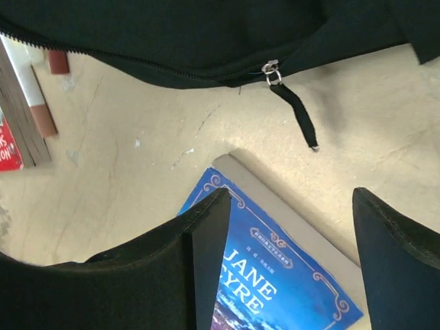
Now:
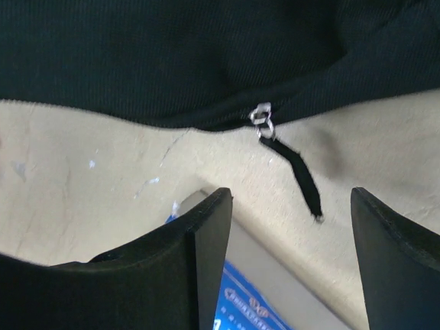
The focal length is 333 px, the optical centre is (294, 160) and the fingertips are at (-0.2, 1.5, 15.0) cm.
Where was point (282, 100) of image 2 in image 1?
[285, 56]
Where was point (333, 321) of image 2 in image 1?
[339, 256]
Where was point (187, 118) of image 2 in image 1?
[219, 70]
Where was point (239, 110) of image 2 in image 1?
[255, 65]
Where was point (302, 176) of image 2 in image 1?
[300, 115]
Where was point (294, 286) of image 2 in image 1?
[306, 227]
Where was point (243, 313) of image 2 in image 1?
[265, 247]
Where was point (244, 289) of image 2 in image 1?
[266, 225]
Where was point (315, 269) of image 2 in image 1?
[322, 211]
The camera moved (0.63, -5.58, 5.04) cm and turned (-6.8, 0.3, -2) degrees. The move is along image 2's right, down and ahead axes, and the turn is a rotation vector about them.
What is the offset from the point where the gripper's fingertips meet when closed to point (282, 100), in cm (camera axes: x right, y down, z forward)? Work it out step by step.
Match in image 1: (285, 56)
Lens distortion: small
With the camera's turn undone = (285, 56) rotated by (6.8, -0.3, 2) degrees = (287, 10)
Disparity in y = 10 - 100 = -90 px
Pixels from centre = 10 - 160 = -150 px
Depth = (focal length * move down - pixels from centre * move ahead) / disparity = (333 * (-5.58) - (-150) * 5.04) / (-90) = (-1858.14 - (-756)) / (-90) = -1102.14 / (-90) = 12.2 cm
Right of the camera = (x - centre x) * depth / focal length = (282 - 294) * 12.2 / 333 = -0.4 cm
Down from the camera = (y - centre y) * depth / focal length = (100 - 160) * 12.2 / 333 = -2.2 cm
From the fingertips = (right, down, depth) - fingertips = (-0.4, -2.2, 12.2) - (-0.2, 1.5, 15.0) = (-0.2, -3.7, -2.8) cm
Between the fingers? no
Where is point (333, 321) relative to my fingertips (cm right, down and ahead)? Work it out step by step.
Match in image 1: (339, 256)
Lens distortion: small
With the camera's turn undone = (339, 256) rotated by (6.8, -0.3, 2) degrees = (333, 216)
Disparity in y = 216 - 321 = -105 px
Pixels from centre = 216 - 160 = 56 px
Depth = (focal length * move down - pixels from centre * move ahead) / disparity = (333 * (-5.58) - 56 * 5.04) / (-105) = (-1858.14 - 282.24) / (-105) = -2140.38 / (-105) = 20.4 cm
Right of the camera = (x - centre x) * depth / focal length = (333 - 294) * 20.4 / 333 = 2.4 cm
Down from the camera = (y - centre y) * depth / focal length = (321 - 160) * 20.4 / 333 = 9.9 cm
From the fingertips = (right, down, depth) - fingertips = (2.4, 9.9, 20.4) - (-0.2, 1.5, 15.0) = (2.6, 8.4, 5.4) cm
Between the fingers? no
